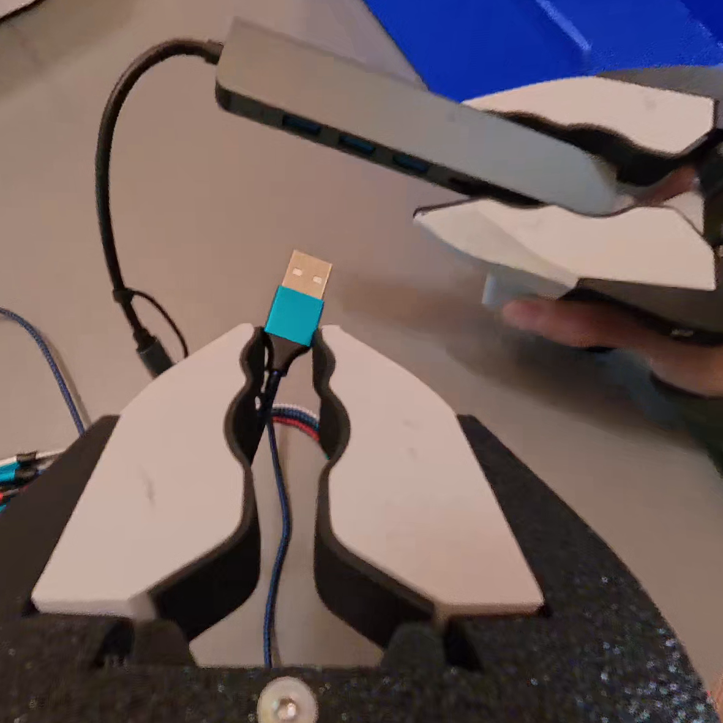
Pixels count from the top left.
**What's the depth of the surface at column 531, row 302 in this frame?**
~20.0 cm.

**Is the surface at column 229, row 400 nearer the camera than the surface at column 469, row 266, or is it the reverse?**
The surface at column 229, row 400.

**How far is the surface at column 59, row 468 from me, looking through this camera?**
~7.5 cm.

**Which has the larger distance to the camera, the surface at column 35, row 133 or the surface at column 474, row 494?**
The surface at column 35, row 133.

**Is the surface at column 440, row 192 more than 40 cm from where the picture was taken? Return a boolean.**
False

